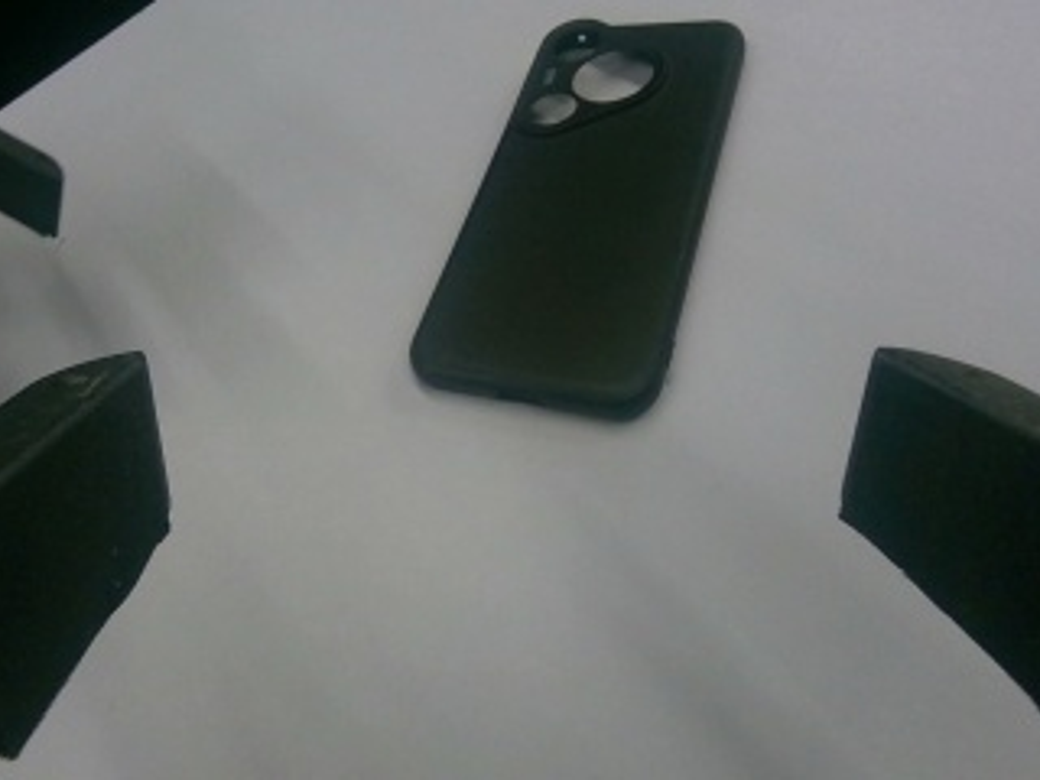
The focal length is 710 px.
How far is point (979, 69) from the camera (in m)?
0.23
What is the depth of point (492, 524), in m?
0.19
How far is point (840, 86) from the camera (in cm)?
23.8
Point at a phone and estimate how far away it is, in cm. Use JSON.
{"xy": [580, 219], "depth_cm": 22.6}
